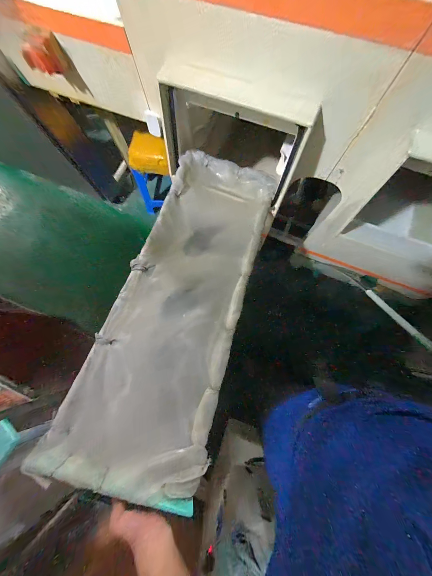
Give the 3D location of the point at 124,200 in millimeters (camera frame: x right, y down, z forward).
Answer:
(-727, -696, 1590)

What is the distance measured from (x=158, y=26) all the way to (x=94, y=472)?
958 mm

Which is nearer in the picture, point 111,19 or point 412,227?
point 111,19

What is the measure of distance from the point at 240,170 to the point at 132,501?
0.94 m

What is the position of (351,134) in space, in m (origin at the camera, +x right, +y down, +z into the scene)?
(0.348, -0.393, 0.514)

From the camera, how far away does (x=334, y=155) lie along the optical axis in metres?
0.58

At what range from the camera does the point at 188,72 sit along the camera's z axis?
1.649ft

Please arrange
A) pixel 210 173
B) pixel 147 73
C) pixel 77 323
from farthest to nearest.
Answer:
pixel 77 323 → pixel 210 173 → pixel 147 73

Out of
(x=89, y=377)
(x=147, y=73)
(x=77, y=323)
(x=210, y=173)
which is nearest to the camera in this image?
(x=89, y=377)

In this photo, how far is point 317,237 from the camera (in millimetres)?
930

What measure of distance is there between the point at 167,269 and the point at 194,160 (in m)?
0.41

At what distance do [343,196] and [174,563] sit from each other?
103.4cm

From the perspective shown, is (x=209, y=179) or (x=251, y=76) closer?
(x=251, y=76)

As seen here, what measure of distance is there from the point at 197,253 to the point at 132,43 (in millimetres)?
565

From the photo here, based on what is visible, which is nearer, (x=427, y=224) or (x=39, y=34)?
(x=39, y=34)

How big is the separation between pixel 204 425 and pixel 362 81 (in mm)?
839

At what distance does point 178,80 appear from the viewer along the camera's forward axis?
1.683ft

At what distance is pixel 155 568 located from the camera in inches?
14.34

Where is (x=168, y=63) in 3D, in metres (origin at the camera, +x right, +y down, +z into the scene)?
(-0.117, -0.546, 0.488)

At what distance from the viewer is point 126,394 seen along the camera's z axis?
50.4cm

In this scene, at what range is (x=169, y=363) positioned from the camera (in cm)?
54.7

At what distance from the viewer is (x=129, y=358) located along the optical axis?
0.53 m

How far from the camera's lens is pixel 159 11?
422 millimetres
